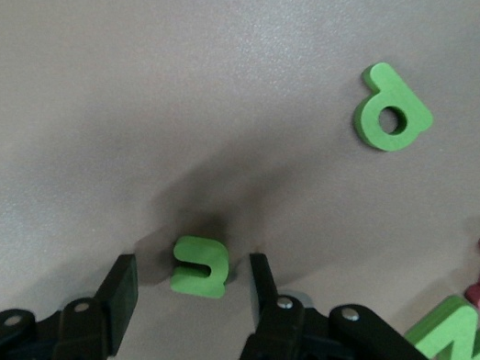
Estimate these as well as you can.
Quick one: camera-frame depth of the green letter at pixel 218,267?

5.9 in

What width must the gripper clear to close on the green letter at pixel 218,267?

1.0 in

